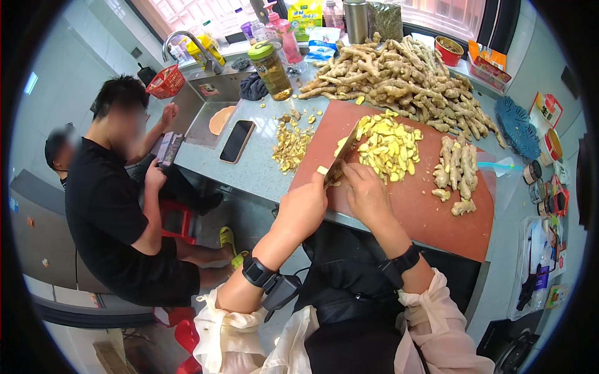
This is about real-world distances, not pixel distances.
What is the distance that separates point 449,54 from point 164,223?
2241 millimetres

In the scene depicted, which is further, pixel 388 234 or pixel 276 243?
pixel 388 234

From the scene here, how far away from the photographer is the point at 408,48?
1.521 feet

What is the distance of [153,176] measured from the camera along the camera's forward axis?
1.816ft

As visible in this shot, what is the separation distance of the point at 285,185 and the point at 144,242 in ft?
1.580

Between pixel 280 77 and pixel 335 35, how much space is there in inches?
12.26

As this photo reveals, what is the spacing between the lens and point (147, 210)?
18.65 inches

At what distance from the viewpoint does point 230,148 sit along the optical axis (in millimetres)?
555

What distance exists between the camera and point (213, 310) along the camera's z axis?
0.225 meters

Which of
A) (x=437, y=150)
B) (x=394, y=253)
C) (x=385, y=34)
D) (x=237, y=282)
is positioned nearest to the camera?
(x=237, y=282)

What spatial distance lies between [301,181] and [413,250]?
0.291 m

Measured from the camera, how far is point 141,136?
0.583 metres

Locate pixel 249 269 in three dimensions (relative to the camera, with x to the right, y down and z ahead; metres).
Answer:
(-0.076, 0.131, 0.259)

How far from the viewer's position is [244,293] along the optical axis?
0.248 meters

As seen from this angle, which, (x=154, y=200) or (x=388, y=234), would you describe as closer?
(x=388, y=234)

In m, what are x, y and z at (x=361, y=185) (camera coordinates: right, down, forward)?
(0.115, 0.006, 0.345)

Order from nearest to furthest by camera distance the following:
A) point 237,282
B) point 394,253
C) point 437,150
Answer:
point 237,282 → point 394,253 → point 437,150

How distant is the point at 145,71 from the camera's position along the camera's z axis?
0.925 m

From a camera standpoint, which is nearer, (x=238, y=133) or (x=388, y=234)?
(x=388, y=234)

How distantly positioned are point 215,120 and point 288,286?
0.886 meters

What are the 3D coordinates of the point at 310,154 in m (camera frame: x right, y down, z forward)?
(0.026, -0.072, 0.476)

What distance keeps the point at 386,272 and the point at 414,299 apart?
3.43 inches

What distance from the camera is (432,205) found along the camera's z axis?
13.90 inches
